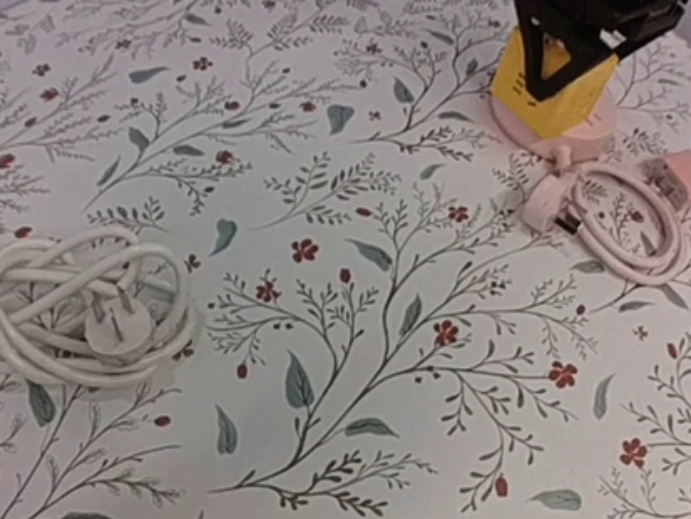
What's the distance from my viewpoint to point (x=681, y=262)? Roughly is fine. Write numbers in words.
thirty-seven centimetres

depth of point (x=323, y=307)
Roughly is fine. Write numbers in words.
thirty-two centimetres

Find which of point (x=594, y=153) and point (x=631, y=328) lies farther from the camera.
point (x=594, y=153)

What distance separates point (x=589, y=181) from the camera? Roughly is fine. Write numbers in words.
forty centimetres

What distance is point (x=552, y=181) from the camera at? Roughly is fine. Write numbers in words.
thirty-six centimetres

If I'm looking through this camera, how far away is point (x=7, y=20)? Roughly is fine. Write numbers in words.
forty-six centimetres

Estimate, in the real 3D scene, the distance from point (x=589, y=181) to point (x=7, y=20). Roughly is fine. Write numbers in words.
fifty-five centimetres

